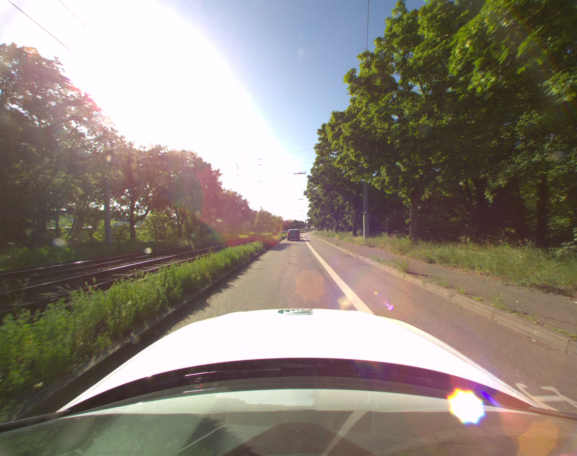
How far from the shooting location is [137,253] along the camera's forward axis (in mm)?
12472

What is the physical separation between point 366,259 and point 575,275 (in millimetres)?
6220

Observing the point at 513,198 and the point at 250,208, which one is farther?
the point at 250,208

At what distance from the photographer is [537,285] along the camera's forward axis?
4797 mm

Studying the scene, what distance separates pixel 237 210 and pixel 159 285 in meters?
51.8

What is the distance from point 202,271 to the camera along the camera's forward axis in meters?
5.90

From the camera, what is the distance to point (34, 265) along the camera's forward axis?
8.29 metres

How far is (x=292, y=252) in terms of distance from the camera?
539 inches

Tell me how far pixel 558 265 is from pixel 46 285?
1205cm

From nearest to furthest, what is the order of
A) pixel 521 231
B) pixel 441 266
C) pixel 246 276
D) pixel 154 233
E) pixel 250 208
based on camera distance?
pixel 246 276 → pixel 441 266 → pixel 521 231 → pixel 154 233 → pixel 250 208

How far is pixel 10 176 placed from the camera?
12648 mm

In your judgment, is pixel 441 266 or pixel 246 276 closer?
pixel 246 276

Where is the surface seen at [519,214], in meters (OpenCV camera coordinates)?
(16.24, -0.85, 15.44)

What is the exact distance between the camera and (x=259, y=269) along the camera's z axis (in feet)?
26.2

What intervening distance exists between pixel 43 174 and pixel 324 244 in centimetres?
2107

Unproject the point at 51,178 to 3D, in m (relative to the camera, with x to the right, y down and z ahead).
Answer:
(-16.63, -3.30, 14.87)

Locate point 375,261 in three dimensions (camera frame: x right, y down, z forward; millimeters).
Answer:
(3530, 1451, 9194)

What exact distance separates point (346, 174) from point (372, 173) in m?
1.67

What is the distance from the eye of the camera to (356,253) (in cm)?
1229

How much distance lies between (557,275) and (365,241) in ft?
42.9

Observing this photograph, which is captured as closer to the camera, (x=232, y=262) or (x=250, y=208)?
(x=232, y=262)

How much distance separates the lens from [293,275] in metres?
6.97

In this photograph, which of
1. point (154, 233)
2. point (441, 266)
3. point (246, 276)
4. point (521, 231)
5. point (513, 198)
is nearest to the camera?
point (246, 276)
